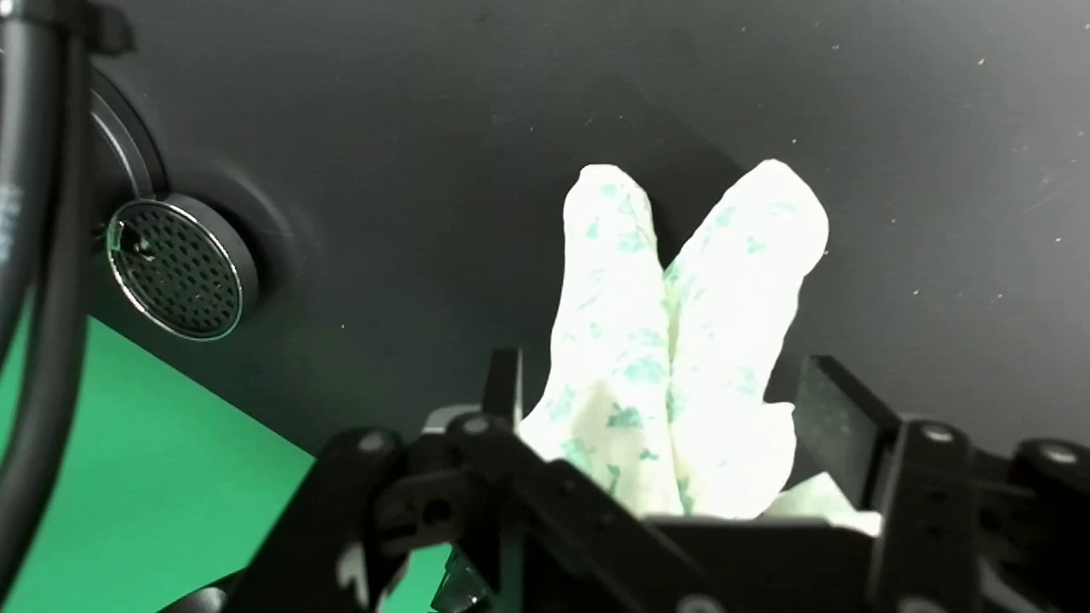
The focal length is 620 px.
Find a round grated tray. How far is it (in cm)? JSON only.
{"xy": [179, 267], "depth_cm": 36.9}
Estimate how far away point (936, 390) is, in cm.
31.6
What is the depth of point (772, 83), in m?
0.27
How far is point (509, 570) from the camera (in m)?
0.10
